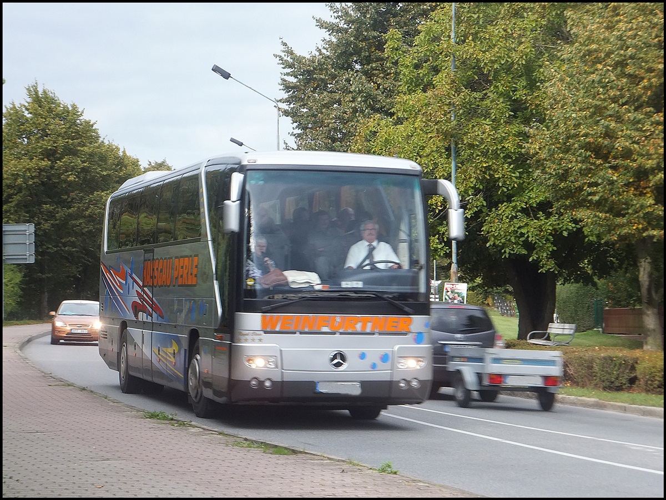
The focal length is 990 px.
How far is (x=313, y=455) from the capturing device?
9812 mm

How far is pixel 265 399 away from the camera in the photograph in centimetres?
1234

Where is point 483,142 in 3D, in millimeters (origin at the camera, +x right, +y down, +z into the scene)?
(4190, -2997, 27562)

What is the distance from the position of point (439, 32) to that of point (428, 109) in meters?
11.3

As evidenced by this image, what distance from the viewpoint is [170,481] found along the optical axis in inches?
315

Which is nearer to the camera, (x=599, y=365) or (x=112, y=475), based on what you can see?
(x=112, y=475)

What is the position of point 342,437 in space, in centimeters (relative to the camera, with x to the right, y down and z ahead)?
(12, 230, 1214)

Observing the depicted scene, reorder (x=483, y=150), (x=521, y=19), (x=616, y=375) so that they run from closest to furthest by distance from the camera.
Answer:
1. (x=521, y=19)
2. (x=616, y=375)
3. (x=483, y=150)

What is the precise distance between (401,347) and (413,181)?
2231 mm

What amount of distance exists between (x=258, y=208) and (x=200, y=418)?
3.32 metres

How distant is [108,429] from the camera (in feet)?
38.8

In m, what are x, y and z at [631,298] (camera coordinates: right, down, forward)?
(11.68, 1.90, 38.66)

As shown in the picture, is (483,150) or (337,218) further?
(483,150)

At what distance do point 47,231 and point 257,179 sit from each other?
56791mm

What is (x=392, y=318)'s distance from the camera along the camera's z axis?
41.5ft

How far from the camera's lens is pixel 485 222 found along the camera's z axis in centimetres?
3022

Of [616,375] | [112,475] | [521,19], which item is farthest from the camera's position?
[616,375]

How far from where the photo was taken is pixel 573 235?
3139 centimetres

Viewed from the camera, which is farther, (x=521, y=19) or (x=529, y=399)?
(x=529, y=399)

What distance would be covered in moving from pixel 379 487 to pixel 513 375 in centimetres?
837

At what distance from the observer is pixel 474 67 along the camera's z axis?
13.4m

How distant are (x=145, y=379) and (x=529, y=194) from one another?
1590cm

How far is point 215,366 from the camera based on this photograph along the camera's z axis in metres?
12.9
